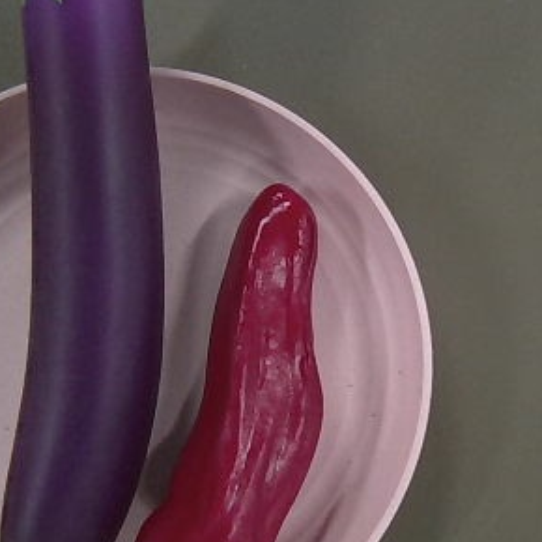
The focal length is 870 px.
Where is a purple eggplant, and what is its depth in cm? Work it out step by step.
Pixel: (88, 399)
Opposite edges: (33, 240), (162, 243)
Apparent size = √((162 - 33)² + (243 - 240)²) = 129 px
Actual size ≈ 3.8 cm
Distance from the camera = focal length × actual size / apparent size = 870 × 3.8 / 129 = 25.6 cm
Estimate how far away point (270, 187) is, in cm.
29.1
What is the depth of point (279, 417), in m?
0.27
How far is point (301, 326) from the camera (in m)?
0.28
